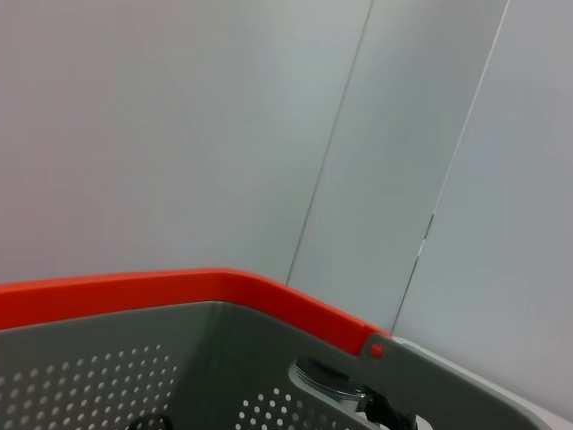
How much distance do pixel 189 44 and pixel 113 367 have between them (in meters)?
0.229

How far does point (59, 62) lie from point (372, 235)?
0.538 meters

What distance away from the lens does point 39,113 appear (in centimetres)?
36.7

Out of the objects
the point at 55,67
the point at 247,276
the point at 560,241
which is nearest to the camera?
the point at 55,67

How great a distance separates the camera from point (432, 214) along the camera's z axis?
0.982 m

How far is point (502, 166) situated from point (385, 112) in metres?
0.293

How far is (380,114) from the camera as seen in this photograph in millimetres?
714

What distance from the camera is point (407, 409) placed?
39.9 cm

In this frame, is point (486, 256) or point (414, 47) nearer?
point (414, 47)

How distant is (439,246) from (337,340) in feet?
1.940

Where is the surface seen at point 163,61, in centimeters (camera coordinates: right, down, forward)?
(-8.5, -10.6, 42.6)

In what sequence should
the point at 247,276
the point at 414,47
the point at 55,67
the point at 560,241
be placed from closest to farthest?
1. the point at 55,67
2. the point at 247,276
3. the point at 414,47
4. the point at 560,241

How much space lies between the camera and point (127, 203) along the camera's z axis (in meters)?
0.448

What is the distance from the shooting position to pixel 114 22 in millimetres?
384

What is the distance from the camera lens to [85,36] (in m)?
0.372

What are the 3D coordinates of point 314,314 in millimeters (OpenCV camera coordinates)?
(20, 72, 438)

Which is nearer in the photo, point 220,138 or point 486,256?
point 220,138

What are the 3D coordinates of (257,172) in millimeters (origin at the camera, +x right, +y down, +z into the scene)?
(-27, -39, 561)

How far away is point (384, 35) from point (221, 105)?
25.0cm

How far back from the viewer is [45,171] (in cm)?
38.5

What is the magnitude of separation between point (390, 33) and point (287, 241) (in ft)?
0.820

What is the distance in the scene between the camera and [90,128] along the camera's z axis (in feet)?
1.307

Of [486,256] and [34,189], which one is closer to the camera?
[34,189]
